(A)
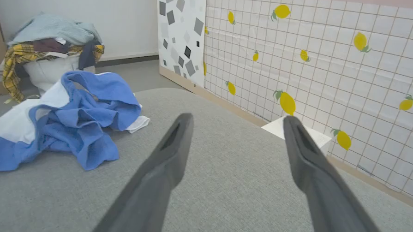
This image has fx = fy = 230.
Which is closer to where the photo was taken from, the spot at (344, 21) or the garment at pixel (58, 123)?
the garment at pixel (58, 123)
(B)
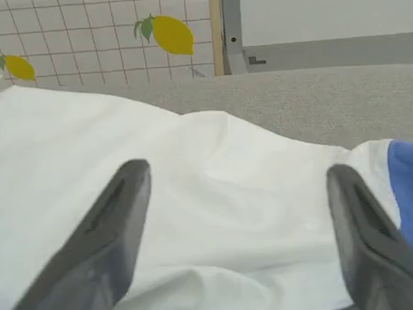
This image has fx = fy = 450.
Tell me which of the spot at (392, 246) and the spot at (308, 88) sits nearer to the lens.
the spot at (392, 246)
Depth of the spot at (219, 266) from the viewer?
~21.4 centimeters
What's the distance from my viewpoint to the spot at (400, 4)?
~105.5 centimeters
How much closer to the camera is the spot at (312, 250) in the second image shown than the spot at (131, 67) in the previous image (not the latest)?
167.9 centimeters
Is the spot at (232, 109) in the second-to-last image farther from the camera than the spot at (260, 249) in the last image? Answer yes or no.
yes
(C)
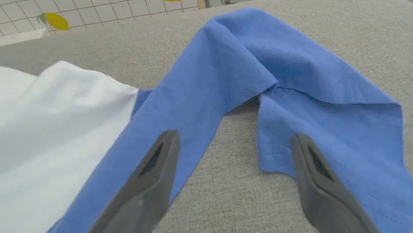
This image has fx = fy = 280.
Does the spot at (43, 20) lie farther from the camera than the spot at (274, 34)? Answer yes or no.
yes
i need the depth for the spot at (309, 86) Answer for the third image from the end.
~83.3 centimeters
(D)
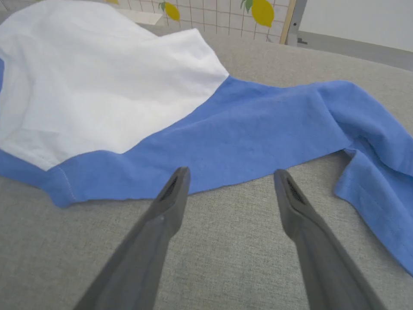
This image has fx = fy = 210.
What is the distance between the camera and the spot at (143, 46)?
~21.0 centimeters
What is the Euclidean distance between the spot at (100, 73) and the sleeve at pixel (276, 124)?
~18.1 centimeters
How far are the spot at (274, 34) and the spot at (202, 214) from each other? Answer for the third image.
~14.0 centimeters
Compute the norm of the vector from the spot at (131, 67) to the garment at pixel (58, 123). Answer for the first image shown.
~163.8 centimeters
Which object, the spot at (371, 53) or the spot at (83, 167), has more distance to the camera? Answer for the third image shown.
the spot at (371, 53)
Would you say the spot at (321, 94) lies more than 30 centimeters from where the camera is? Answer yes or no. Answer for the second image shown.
yes
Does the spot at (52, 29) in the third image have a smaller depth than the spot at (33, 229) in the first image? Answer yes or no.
no
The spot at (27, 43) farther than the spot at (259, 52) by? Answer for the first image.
~23.4 centimeters
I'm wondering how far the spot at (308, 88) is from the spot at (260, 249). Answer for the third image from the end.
~24.3 centimeters
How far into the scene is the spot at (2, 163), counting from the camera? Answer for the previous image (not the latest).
~19.5 centimeters
